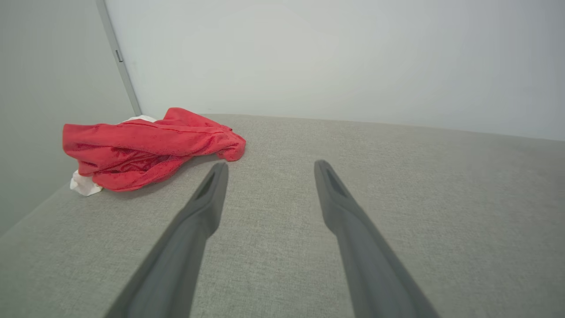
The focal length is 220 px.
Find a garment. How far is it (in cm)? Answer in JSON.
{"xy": [132, 153], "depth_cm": 26.1}
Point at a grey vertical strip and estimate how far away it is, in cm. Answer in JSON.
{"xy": [128, 86], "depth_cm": 71.0}
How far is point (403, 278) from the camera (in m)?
0.053
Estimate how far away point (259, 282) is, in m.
0.187
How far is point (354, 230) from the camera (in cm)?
6.7
